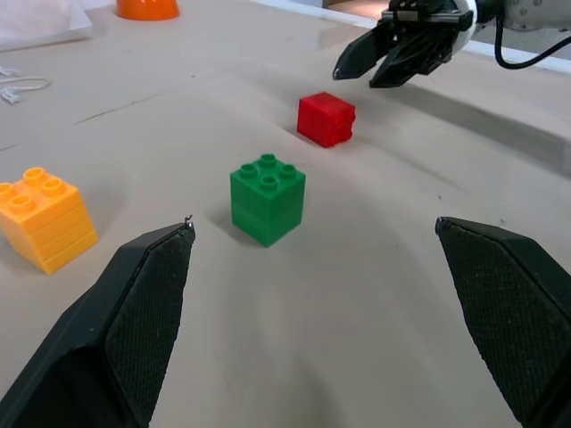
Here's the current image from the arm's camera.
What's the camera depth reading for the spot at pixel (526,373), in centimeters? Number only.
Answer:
6.6
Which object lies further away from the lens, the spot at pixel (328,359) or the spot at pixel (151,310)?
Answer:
spot at pixel (328,359)
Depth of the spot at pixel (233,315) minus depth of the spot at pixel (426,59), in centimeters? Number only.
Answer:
-11.6
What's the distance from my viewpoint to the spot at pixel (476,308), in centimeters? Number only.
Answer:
8.2
